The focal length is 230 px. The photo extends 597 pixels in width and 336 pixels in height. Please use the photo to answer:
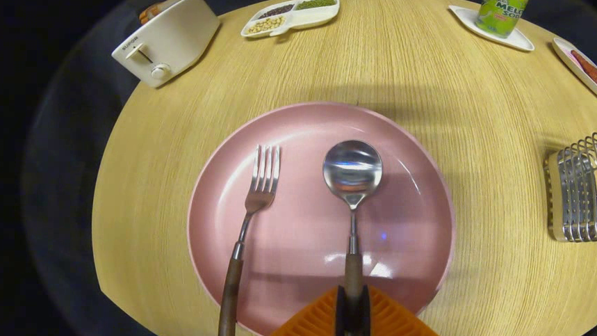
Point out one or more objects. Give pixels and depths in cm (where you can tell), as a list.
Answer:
- white toaster (167, 40)
- spoon (352, 179): 16.5 cm
- fork (261, 192): 19.7 cm
- table (473, 120): 17.3 cm
- small white tray (515, 42)
- pink plate (292, 286): 16.4 cm

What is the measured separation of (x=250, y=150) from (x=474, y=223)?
208 mm

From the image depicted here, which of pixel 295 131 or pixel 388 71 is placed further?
pixel 388 71

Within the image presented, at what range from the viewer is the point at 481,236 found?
0.441 feet

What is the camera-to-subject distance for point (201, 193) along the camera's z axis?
19.1 centimetres

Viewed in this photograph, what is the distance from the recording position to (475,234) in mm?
137

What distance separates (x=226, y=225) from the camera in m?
0.197

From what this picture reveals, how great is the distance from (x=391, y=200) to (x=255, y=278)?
0.139 meters

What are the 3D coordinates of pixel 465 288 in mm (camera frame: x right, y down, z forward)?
(132, 112, 123)

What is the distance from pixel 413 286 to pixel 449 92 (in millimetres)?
220

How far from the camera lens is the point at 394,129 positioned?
159mm

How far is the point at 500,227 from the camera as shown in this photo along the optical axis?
13.0cm

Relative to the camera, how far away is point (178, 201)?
0.795ft

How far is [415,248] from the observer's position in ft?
0.463

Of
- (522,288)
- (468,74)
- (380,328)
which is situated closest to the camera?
(380,328)

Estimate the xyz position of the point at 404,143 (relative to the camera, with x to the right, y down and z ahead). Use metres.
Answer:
(0.078, -0.023, 0.158)

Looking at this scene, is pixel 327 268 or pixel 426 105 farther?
pixel 426 105

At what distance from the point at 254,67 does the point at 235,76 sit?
0.099 feet
